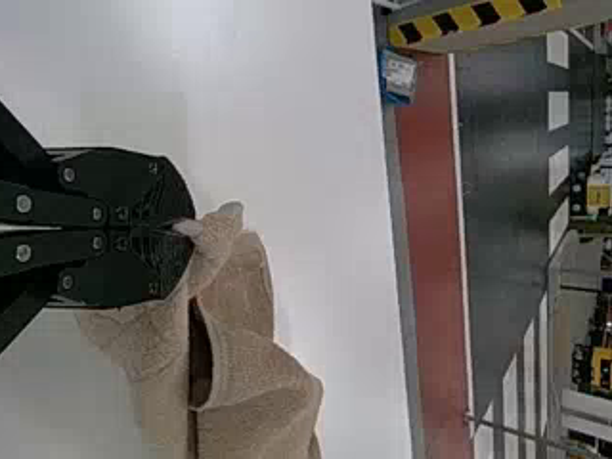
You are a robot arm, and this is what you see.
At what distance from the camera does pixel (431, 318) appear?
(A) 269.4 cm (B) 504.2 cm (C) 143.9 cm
A
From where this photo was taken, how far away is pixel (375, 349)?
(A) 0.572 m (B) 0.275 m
A
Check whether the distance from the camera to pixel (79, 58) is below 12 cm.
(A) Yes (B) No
B
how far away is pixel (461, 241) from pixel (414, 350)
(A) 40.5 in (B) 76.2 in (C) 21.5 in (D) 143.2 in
A
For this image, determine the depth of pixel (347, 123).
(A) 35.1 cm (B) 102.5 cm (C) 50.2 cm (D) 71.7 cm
C
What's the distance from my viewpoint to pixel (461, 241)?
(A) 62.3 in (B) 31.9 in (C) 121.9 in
C
